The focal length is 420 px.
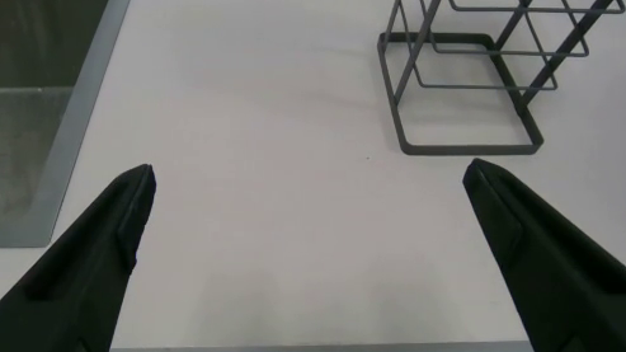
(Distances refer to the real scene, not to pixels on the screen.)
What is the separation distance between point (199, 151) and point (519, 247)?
0.27 m

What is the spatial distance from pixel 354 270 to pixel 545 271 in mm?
189

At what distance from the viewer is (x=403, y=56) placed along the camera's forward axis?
42.7 centimetres

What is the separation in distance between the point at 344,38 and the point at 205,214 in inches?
9.55

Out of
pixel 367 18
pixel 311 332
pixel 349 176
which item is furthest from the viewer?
pixel 367 18

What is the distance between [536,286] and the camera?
0.330 ft

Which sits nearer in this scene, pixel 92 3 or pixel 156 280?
pixel 156 280

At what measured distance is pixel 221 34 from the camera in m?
0.43

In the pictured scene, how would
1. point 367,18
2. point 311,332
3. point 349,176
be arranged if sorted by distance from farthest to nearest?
point 367,18 → point 349,176 → point 311,332

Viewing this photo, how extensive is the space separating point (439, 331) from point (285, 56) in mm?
282

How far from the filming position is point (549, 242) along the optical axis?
0.323ft

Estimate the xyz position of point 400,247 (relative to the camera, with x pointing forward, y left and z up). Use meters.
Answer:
(0.293, -0.061, -0.050)

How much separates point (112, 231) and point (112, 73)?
33.4 centimetres

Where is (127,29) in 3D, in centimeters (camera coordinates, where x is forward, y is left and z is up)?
(42.1, 19.1, 15.0)

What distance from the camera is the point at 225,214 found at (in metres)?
0.30

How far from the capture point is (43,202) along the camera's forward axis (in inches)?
11.35

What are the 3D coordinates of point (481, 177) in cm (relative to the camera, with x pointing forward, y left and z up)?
(12.6, -5.0, -0.1)

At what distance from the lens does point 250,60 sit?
1.325 ft

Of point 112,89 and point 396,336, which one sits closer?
point 396,336

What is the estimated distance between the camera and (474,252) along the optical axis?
0.30 metres

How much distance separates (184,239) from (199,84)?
160 mm

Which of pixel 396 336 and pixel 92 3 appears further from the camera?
pixel 92 3

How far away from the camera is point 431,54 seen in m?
0.44
